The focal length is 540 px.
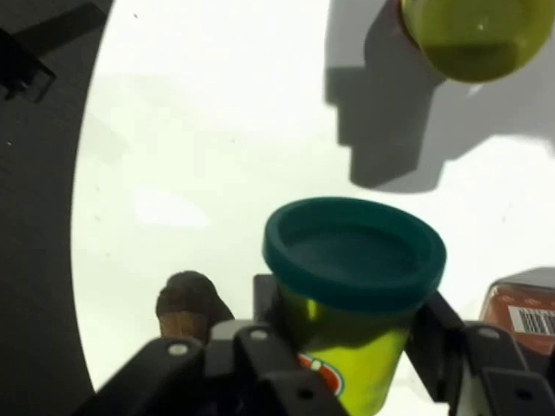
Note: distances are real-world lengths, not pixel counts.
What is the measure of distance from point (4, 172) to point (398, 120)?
1.248 m

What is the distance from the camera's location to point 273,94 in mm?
249

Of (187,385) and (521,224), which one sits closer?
(187,385)

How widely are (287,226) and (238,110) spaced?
0.101m

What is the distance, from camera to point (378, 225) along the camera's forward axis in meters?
0.177

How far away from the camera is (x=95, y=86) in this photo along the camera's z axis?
10.30 inches

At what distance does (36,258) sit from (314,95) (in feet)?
4.394

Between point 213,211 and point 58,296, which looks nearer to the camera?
point 213,211

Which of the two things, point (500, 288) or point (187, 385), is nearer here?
point (187, 385)

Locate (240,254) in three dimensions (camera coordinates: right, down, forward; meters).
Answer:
(-0.021, 0.026, 0.298)

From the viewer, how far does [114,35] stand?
0.247m

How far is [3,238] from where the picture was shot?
1.382m

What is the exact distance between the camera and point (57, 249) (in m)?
1.369

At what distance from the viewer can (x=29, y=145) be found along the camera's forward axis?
1.221 m

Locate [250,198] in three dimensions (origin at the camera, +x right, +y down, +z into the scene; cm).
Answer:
(-1.4, -0.5, 27.8)

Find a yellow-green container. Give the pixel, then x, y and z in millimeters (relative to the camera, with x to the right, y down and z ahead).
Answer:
(355, 261), at (22, 16, 159)

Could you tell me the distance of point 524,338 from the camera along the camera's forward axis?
240 mm

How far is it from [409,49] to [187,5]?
0.095 m
